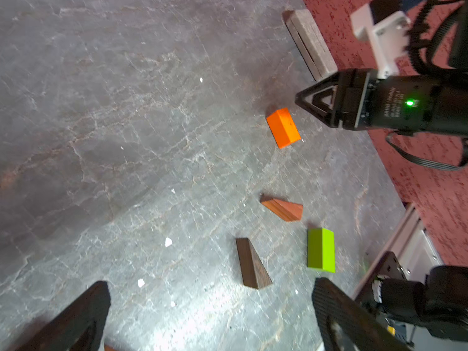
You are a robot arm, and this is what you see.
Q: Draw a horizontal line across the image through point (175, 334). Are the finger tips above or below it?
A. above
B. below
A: A. above
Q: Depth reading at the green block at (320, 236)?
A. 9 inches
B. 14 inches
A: B. 14 inches
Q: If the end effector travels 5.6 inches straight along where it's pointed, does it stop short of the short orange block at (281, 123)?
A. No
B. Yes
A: B. Yes
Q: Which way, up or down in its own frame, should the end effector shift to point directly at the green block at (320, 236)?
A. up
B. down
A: B. down
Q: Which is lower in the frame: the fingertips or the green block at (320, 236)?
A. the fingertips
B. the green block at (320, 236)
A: A. the fingertips
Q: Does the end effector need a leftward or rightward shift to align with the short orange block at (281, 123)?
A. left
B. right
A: B. right
